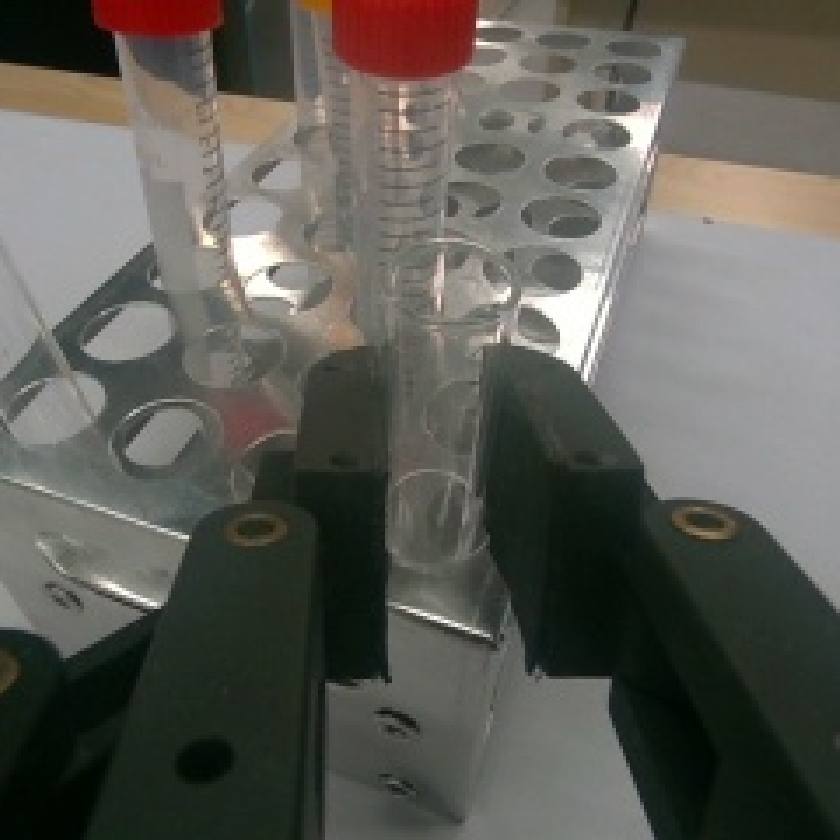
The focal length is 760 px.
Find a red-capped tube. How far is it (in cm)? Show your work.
Location: (404, 40)
Endpoints: (334, 40), (474, 40)
Apparent span = 474 - 334 = 140 px
Real span: about 2.0 cm
Distance = focal length * real span / apparent span = 760 * 2.0 / 140 = 10.9 cm
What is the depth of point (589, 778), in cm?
15.8
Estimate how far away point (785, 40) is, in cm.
123.5
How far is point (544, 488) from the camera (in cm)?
7.8
